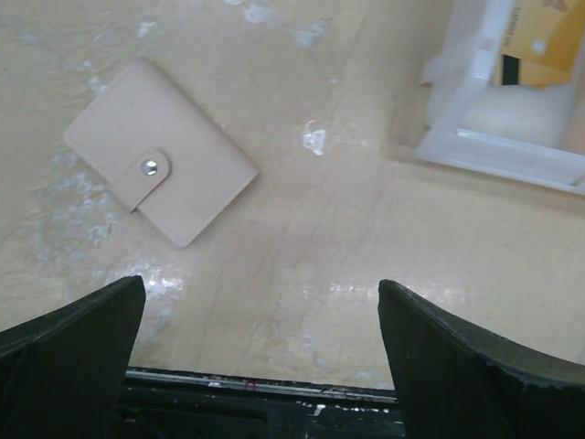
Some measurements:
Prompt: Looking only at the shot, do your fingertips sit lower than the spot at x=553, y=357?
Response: No.

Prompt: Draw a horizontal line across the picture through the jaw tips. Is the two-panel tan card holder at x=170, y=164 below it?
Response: No.

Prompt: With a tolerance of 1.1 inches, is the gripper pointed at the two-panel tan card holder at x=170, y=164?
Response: No.

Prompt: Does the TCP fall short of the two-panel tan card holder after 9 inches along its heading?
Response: No.

